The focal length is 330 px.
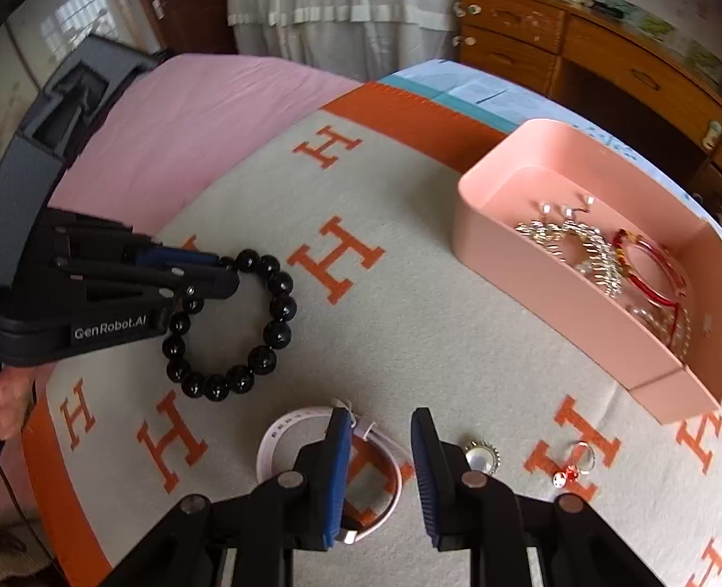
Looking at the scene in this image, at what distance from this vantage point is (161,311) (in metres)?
0.112

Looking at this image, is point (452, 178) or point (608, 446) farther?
point (452, 178)

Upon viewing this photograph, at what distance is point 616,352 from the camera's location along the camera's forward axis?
122 mm

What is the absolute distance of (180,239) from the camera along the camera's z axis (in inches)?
8.89

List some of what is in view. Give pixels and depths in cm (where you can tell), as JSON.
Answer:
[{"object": "wooden dresser", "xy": [618, 61]}, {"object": "pink tray", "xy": [565, 296], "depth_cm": 13.0}, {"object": "red-stone ring", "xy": [575, 463]}, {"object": "watch band", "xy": [268, 447]}, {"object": "pearl brooch", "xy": [480, 457], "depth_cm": 12.6}, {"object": "red bangle", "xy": [649, 275]}]

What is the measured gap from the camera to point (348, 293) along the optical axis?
7.06 inches

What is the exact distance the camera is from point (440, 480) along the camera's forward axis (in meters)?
0.073

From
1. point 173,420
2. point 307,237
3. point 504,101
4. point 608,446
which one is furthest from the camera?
point 504,101

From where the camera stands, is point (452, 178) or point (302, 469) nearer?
point (302, 469)

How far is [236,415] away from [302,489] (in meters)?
0.100

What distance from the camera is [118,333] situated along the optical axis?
0.309 feet

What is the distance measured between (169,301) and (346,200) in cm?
13.5

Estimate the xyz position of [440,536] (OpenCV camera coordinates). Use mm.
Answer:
(18, 56, 58)

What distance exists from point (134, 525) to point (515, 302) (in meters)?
0.269

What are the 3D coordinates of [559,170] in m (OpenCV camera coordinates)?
(0.148, -0.098, 0.201)

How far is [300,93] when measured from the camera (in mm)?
555

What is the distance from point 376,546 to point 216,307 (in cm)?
16.1

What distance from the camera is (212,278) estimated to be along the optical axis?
0.168 m
